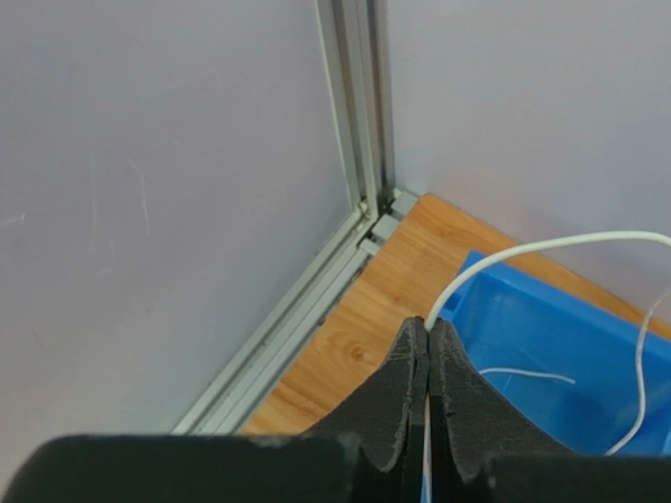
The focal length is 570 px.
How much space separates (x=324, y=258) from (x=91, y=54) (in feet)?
0.954

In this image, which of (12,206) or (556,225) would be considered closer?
(12,206)

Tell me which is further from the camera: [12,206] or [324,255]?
[324,255]

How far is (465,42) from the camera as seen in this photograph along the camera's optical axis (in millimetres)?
334

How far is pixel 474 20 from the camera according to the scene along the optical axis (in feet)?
1.034

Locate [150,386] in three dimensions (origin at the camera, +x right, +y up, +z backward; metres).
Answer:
(-0.123, -0.092, -0.406)

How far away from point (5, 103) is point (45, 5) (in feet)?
0.125

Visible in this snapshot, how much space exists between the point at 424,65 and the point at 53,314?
0.260 metres

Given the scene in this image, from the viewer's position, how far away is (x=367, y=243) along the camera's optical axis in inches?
19.77

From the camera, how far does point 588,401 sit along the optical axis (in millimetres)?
385

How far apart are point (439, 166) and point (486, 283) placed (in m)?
0.147

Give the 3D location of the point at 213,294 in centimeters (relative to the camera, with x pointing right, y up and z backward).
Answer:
(-8.3, -3.0, -41.4)

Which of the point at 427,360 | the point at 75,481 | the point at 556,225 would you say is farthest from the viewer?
the point at 556,225

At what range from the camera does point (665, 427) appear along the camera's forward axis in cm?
28.2

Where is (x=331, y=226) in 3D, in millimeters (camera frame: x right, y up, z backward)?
(-2, 22, -513)

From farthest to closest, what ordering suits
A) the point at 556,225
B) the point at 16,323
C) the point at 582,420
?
the point at 556,225
the point at 582,420
the point at 16,323

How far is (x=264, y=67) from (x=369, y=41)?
75 mm

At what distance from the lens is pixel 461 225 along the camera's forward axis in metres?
0.474

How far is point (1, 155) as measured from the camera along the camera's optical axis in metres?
0.241

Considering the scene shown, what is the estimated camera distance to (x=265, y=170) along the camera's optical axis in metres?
0.389

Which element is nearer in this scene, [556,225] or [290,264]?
[556,225]

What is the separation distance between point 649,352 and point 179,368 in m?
0.315

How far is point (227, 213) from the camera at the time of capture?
379 mm
